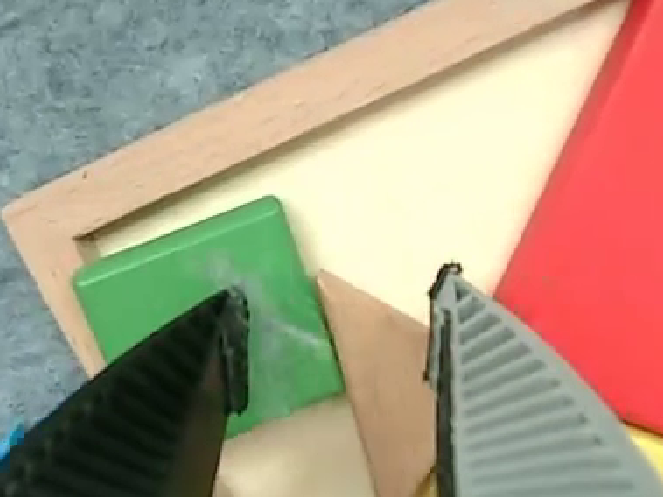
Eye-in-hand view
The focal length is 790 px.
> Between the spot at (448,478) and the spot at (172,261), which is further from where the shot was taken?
The spot at (172,261).
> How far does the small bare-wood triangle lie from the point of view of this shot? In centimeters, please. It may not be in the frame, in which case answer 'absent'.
Approx. 13.6 centimeters.
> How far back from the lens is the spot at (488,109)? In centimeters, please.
Approx. 13.0 centimeters.
